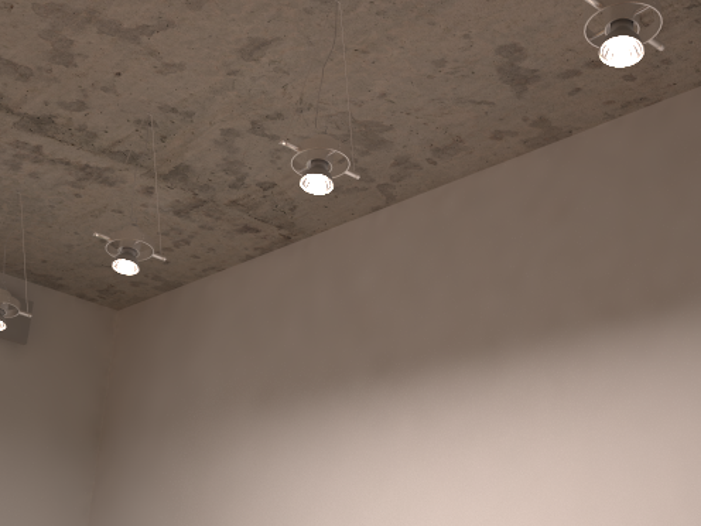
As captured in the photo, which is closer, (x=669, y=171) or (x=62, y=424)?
(x=669, y=171)

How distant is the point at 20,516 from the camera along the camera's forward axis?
474 centimetres

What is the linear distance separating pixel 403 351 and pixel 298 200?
637mm

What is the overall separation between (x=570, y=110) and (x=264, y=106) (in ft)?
2.69

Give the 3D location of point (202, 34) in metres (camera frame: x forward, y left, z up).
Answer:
(3.18, 0.37, 0.56)

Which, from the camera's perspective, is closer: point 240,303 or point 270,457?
point 270,457

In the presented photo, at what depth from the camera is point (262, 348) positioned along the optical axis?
4.33m

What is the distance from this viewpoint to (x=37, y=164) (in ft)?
13.0

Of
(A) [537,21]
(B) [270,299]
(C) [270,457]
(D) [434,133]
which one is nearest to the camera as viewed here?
(A) [537,21]

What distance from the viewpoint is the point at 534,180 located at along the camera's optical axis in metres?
3.55

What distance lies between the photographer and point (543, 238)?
345cm

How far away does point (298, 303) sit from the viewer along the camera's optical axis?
13.9 ft

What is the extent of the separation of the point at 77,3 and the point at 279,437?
162 centimetres

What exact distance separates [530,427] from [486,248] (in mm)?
593

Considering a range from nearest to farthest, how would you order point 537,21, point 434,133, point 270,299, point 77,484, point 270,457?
point 537,21 → point 434,133 → point 270,457 → point 270,299 → point 77,484

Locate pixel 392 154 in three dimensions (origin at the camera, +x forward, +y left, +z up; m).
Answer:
(3.70, -0.12, 0.31)

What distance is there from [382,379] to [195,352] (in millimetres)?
1111

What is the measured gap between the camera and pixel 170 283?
16.0 feet

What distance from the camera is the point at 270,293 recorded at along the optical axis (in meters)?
4.40

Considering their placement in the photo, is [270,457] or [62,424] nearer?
[270,457]

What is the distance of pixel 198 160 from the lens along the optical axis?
3.84 metres

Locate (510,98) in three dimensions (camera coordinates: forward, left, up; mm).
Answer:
(3339, -415, 420)

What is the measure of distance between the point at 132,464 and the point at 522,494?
205 centimetres
